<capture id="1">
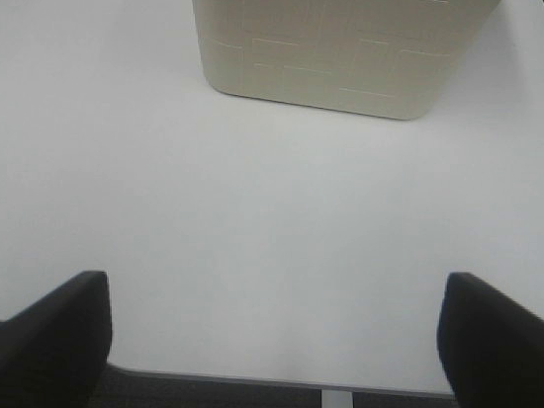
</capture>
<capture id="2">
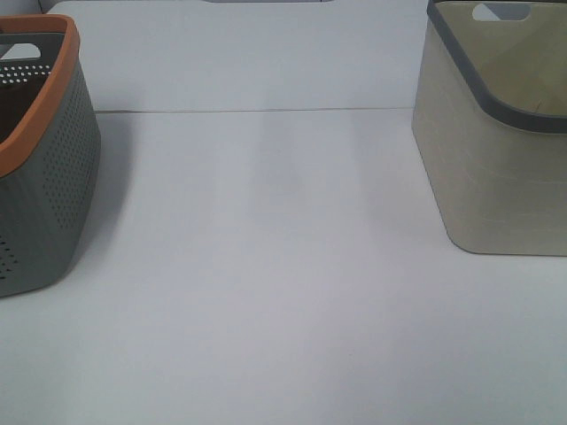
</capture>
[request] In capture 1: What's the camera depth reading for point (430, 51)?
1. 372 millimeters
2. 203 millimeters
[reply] 1
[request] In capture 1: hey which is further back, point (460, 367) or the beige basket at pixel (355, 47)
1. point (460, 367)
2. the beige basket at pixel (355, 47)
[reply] 2
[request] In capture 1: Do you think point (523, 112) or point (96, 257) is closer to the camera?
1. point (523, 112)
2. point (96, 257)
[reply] 2
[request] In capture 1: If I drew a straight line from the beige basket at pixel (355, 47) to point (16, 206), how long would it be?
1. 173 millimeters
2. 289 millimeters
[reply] 2
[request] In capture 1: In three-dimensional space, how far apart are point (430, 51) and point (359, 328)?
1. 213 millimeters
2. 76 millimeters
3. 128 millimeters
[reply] 1
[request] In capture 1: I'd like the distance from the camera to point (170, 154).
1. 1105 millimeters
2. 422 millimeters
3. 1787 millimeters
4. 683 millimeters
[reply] 2
